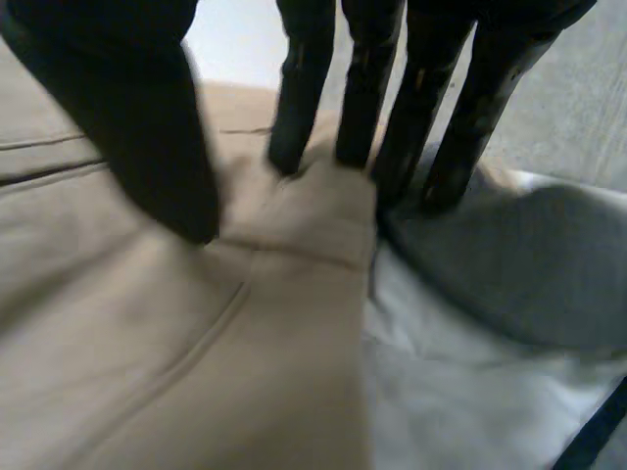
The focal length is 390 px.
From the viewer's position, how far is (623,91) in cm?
42.9

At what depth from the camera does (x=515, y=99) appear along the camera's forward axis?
51.1 cm

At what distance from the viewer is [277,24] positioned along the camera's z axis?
743 millimetres

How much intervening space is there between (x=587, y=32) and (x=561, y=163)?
150 millimetres

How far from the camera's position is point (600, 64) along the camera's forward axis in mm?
440

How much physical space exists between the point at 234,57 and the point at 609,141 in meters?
0.592

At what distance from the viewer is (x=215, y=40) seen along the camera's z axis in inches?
26.39

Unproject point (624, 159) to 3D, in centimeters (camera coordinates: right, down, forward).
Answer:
(36.1, -8.4, 43.9)

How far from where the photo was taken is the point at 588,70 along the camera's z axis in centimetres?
44.9

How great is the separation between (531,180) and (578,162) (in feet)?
0.198

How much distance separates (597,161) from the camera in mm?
457

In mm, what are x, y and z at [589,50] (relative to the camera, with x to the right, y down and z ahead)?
(326, -212, 446)

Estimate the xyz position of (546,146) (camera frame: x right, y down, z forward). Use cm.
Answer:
(30.5, -11.0, 49.5)

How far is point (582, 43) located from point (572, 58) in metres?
0.017

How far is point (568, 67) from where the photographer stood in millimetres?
463

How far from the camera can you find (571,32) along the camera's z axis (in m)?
0.455
